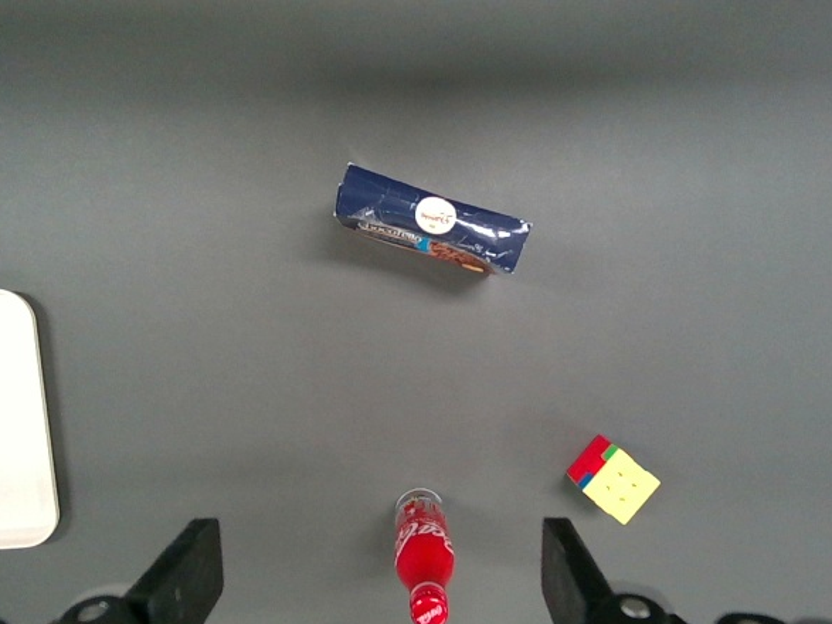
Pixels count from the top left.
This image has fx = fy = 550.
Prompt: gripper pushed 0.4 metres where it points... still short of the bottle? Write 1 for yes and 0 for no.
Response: 0

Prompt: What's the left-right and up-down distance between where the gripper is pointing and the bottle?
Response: right: 0.020 metres / down: 0.165 metres

